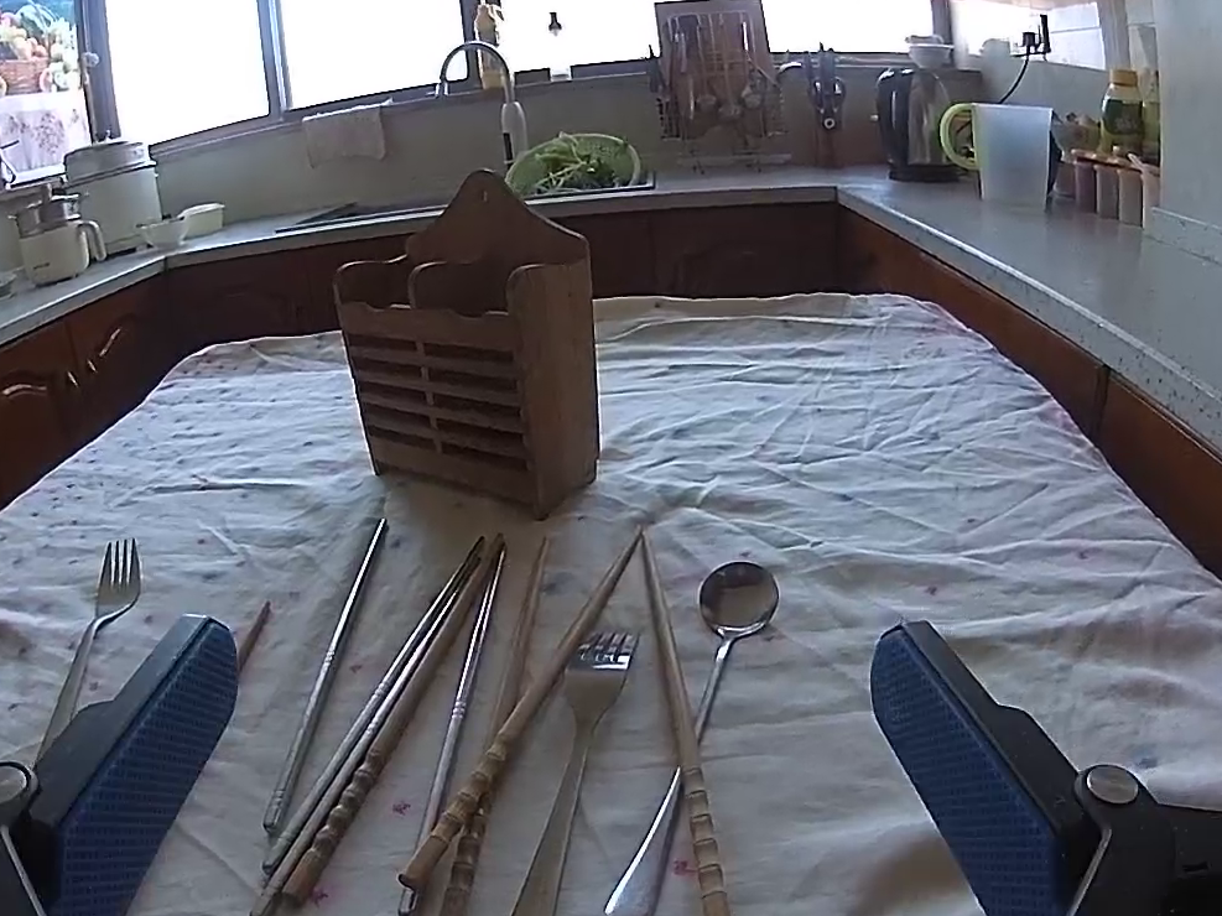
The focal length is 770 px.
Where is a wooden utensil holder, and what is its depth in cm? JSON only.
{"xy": [468, 337], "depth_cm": 40.6}
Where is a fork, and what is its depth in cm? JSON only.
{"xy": [598, 672], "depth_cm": 28.5}
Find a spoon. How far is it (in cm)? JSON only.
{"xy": [736, 599], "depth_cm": 31.4}
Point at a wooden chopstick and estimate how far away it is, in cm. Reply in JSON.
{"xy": [716, 906], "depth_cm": 17.7}
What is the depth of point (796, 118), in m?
1.63
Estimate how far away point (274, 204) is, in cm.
202.2
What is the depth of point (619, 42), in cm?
192.2
